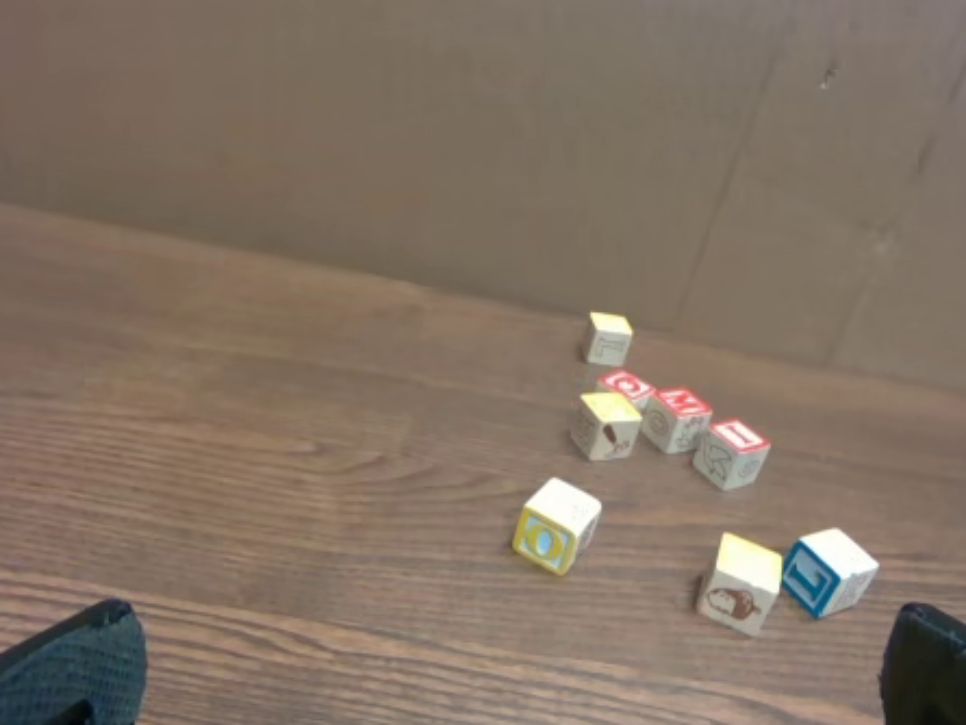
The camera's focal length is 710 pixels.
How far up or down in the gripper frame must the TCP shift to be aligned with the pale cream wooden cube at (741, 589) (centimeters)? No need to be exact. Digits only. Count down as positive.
15
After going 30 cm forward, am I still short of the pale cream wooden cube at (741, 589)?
no
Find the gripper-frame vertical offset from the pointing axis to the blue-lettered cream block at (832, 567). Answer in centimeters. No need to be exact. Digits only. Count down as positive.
15
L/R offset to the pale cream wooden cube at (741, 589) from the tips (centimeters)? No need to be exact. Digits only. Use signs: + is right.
11
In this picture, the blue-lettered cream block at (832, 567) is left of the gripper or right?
right
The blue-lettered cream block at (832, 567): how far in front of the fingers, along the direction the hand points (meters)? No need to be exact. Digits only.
0.20
